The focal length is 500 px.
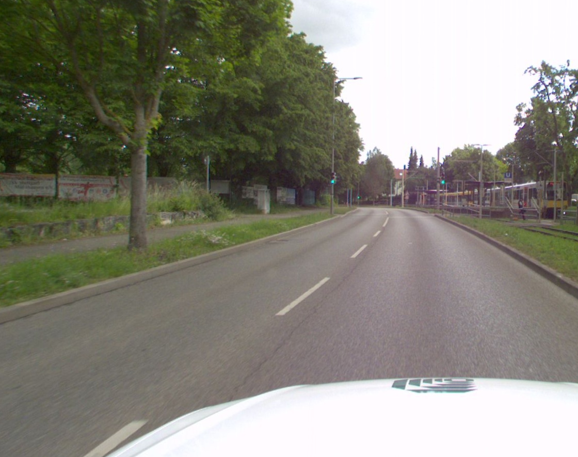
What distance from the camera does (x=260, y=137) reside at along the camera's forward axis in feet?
102

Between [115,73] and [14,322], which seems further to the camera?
[115,73]

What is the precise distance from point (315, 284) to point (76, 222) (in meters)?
9.52

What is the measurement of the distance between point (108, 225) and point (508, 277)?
1282cm

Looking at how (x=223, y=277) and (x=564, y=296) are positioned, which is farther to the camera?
(x=223, y=277)

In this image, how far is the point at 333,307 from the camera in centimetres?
701

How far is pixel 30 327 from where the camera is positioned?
22.8ft

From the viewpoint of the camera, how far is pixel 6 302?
7833 mm

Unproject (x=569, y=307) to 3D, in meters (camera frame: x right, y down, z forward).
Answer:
(3.64, 1.06, 5.95)

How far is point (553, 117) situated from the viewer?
179ft

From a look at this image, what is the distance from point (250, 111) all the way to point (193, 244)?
21126 mm

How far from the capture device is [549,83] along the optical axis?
5407 centimetres

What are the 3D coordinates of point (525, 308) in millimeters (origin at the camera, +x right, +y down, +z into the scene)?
(3057, 1057, 6068)

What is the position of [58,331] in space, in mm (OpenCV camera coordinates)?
(-2444, 1112, 6670)

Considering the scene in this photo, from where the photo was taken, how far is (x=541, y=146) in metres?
58.2

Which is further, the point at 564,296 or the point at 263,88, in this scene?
the point at 263,88

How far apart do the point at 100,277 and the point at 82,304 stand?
1.37m

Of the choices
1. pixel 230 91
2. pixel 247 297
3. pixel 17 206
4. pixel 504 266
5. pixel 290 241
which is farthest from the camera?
pixel 230 91

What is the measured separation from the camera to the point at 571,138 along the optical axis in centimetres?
4848

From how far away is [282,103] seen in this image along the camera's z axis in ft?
98.6

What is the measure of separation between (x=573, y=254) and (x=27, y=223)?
1344cm

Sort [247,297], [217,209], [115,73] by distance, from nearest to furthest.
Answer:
1. [247,297]
2. [115,73]
3. [217,209]

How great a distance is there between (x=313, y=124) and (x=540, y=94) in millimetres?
34364
